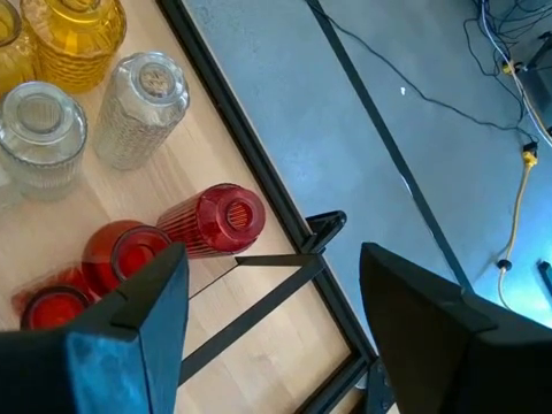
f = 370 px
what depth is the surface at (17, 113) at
186 millimeters

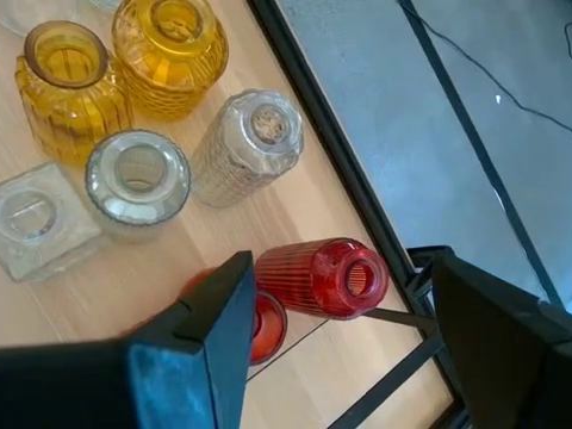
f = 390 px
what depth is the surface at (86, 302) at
282 millimeters

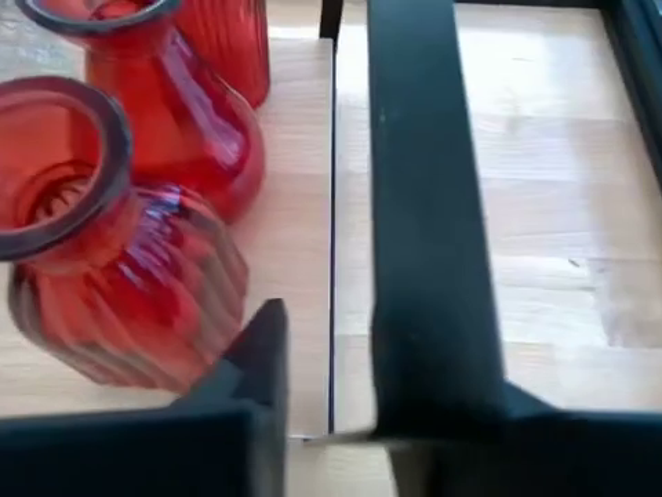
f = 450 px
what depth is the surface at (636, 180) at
274 millimeters

